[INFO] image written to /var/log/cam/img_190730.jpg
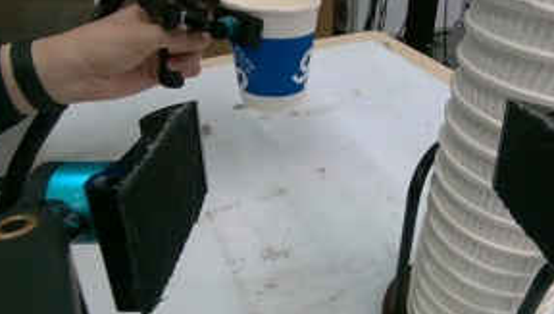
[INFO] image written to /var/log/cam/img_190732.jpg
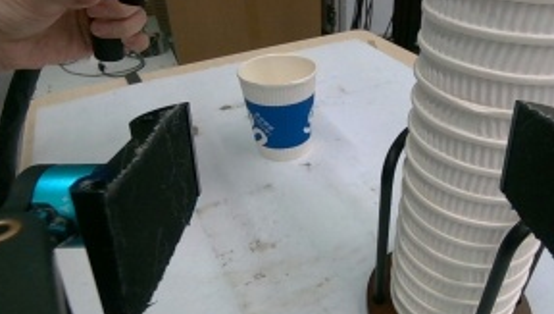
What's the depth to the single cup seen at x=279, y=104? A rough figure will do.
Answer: 39 cm.
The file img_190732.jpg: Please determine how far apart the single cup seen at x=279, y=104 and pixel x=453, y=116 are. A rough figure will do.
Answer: 24 cm.
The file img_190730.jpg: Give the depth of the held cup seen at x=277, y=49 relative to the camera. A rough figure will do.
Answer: 33 cm.
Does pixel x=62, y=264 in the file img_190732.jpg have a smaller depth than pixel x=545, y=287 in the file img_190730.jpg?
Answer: No.
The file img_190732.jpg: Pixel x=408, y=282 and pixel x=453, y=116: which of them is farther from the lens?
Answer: Pixel x=408, y=282.
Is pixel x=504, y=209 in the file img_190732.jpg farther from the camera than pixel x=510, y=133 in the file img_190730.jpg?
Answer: Yes.
